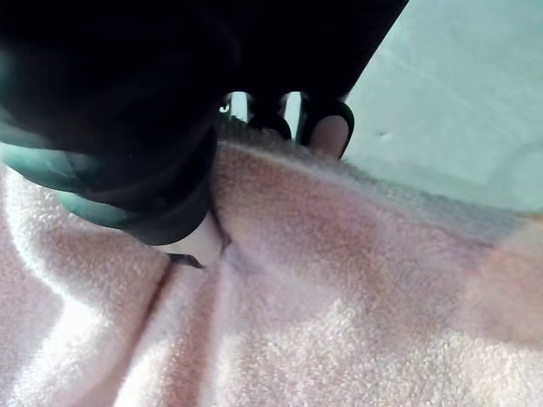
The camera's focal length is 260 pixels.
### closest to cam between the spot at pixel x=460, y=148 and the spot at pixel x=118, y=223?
Closer: the spot at pixel x=118, y=223

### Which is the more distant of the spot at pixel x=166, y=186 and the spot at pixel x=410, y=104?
It would be the spot at pixel x=410, y=104.

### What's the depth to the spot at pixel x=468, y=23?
16.6 centimetres.

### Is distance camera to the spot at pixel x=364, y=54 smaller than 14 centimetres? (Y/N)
Y

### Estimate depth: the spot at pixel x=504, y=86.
Its depth is about 16.3 centimetres.

